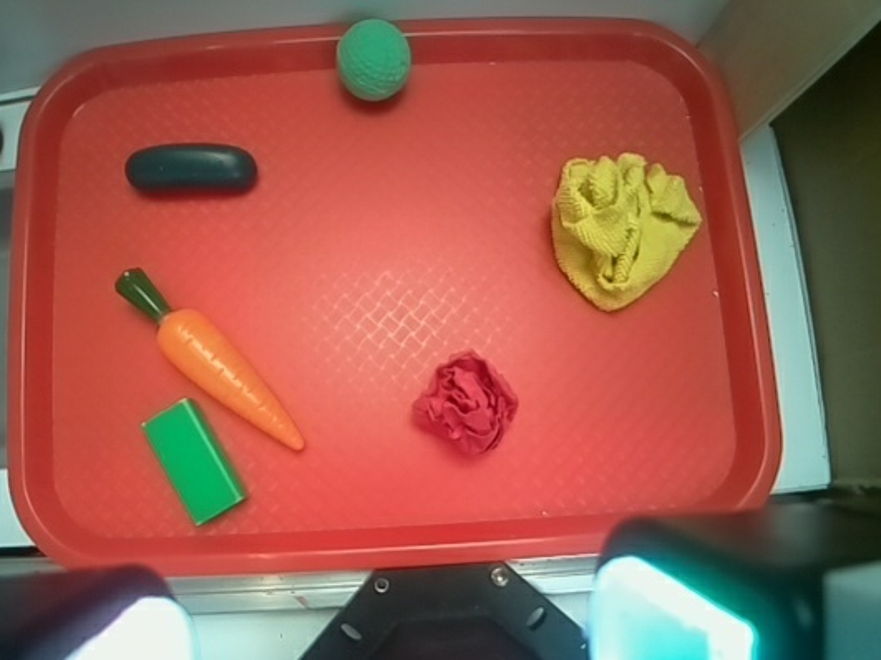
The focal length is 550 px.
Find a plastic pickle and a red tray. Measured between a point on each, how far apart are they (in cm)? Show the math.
Plastic pickle: at (189, 169), depth ≈ 28.5 cm
Red tray: at (394, 281), depth ≈ 29.6 cm
Difference across the image ≈ 12.3 cm
Depth difference = 29.6 − 28.5 = 1.1 cm
Total distance = √(difference across the image² + depth difference²) = √(12.3² + 1.1²) = 12.3 cm
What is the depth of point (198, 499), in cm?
28.1
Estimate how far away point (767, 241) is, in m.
0.310
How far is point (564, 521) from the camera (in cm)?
28.6
